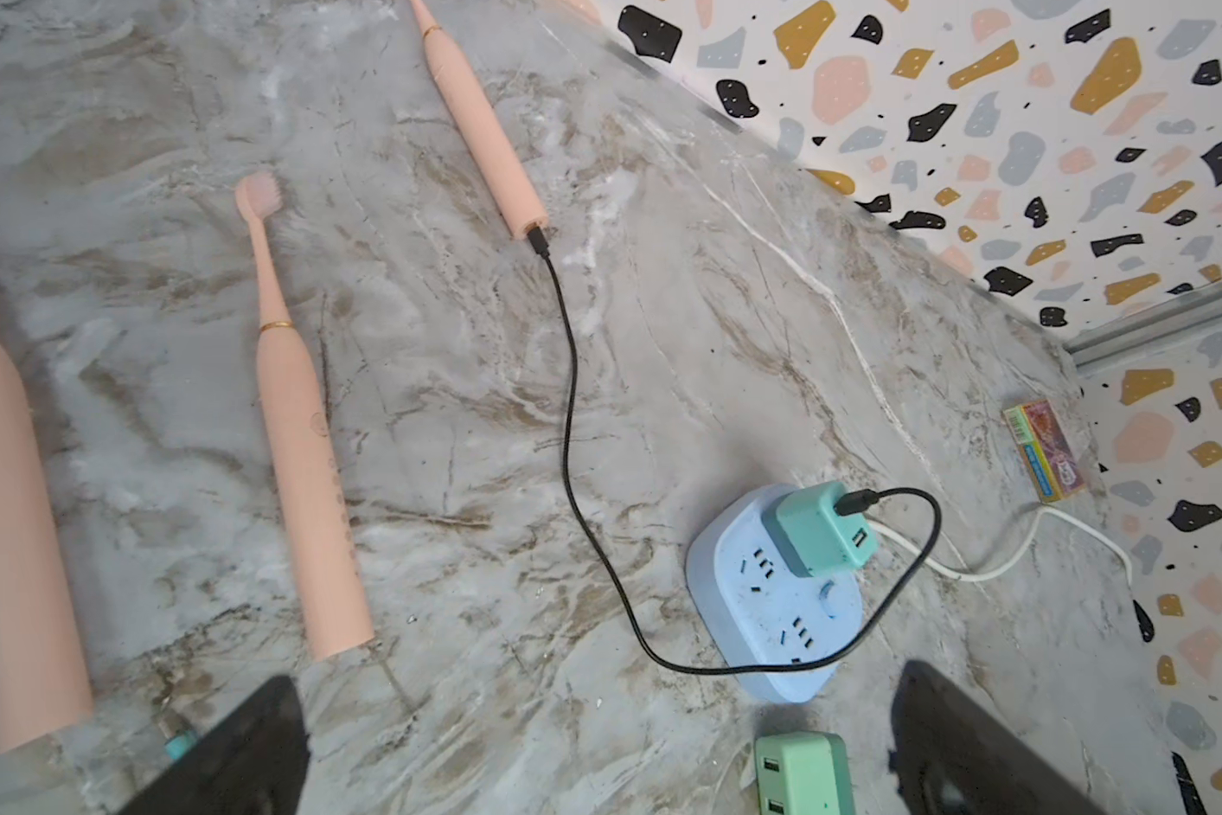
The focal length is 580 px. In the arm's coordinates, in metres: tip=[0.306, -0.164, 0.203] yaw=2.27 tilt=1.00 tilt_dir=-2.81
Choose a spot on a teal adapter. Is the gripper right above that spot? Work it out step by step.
Teal adapter: at (815, 528)
Going straight down, the gripper lands at: (367, 677)
Offset right in the image ≈ 0.206 m
Offset up in the image ≈ 0.067 m
Image right, in the arm's axes = (cos(yaw), sin(yaw)) = (cos(2.27), sin(2.27)) = (-0.644, 0.765)
Image up, in the arm's axes = (-sin(yaw), cos(yaw)) = (-0.765, -0.644)
Move = offset right × image right + offset up × image up = 0.206 × (-0.644, 0.765) + 0.067 × (-0.765, -0.644) = (-0.184, 0.114) m
New position = tip + move = (0.306, -0.164) + (-0.184, 0.114) = (0.122, -0.050) m
Length of the move = √((-0.184)² + 0.114²) = 0.216 m
Lined up (within 0.02 m)? 0.216 ≥ 0.02, so no
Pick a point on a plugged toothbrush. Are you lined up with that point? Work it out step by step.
Plugged toothbrush: at (483, 127)
Going straight down, the gripper lands at: (367, 677)
Offset right in the image ≈ 0.020 m
Offset up in the image ≈ 0.283 m
Image right, in the arm's axes = (cos(yaw), sin(yaw)) = (cos(2.27), sin(2.27)) = (-0.644, 0.765)
Image up, in the arm's axes = (-sin(yaw), cos(yaw)) = (-0.765, -0.644)
Move = offset right × image right + offset up × image up = 0.020 × (-0.644, 0.765) + 0.283 × (-0.765, -0.644) = (-0.229, -0.167) m
New position = tip + move = (0.306, -0.164) + (-0.229, -0.167) = (0.077, -0.331) m
Length of the move = √((-0.229)² + (-0.167)²) = 0.283 m
Lined up (within 0.02 m)? 0.283 ≥ 0.02, so no
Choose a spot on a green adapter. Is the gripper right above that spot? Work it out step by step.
Green adapter: at (802, 779)
Going straight down, the gripper lands at: (367, 677)
Offset right in the image ≈ 0.219 m
Offset up in the image ≈ -0.046 m
Image right, in the arm's axes = (cos(yaw), sin(yaw)) = (cos(2.27), sin(2.27)) = (-0.644, 0.765)
Image up, in the arm's axes = (-sin(yaw), cos(yaw)) = (-0.765, -0.644)
Move = offset right × image right + offset up × image up = 0.219 × (-0.644, 0.765) + (-0.046) × (-0.765, -0.644) = (-0.106, 0.197) m
New position = tip + move = (0.306, -0.164) + (-0.106, 0.197) = (0.200, 0.033) m
Length of the move = √((-0.106)² + 0.197²) = 0.224 m
Lined up (within 0.02 m)? 0.224 ≥ 0.02, so no
